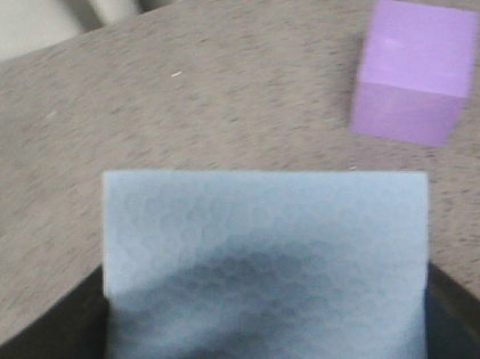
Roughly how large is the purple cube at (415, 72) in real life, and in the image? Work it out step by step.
Physical span ≈ 8.1 cm
Opposite edges: (404, 141), (426, 6)
Span in the image = √((426 - 404)² + (141 - 6)²) = 137 px
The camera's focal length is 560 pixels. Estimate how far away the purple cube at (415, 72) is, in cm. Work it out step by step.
Distance from the camera = focal length × physical span / span in the image = 560 × 8.1 / 137 = 33.1 cm
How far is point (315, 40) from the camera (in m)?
0.40
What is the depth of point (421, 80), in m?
0.31
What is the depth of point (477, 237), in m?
0.33
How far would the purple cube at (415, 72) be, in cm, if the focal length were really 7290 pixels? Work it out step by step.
Distance from the camera = focal length × physical span / span in the image = 7290 × 8.1 / 137 = 431.0 cm
